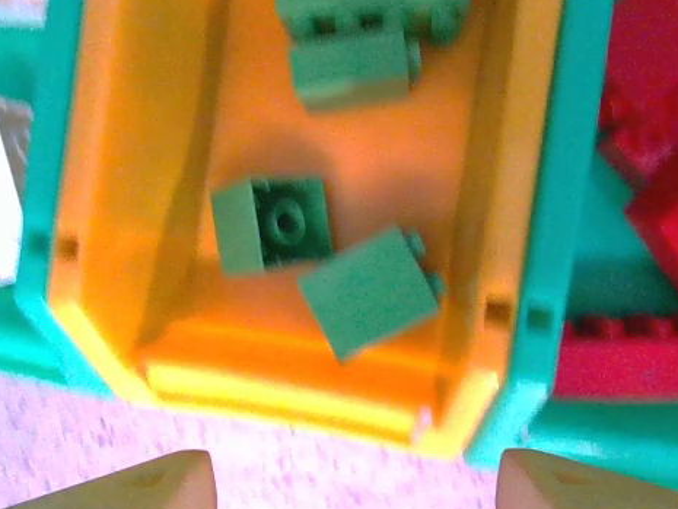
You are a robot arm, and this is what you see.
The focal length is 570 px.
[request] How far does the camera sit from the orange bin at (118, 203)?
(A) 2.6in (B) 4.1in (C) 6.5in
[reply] C
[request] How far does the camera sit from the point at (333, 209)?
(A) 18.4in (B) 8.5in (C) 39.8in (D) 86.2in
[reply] B
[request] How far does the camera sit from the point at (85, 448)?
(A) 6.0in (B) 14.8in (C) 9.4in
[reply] C
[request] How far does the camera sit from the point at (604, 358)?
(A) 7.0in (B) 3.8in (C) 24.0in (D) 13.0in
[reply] A
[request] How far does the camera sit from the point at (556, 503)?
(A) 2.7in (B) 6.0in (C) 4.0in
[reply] A
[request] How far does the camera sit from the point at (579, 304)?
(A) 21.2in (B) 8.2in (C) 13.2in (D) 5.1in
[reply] B
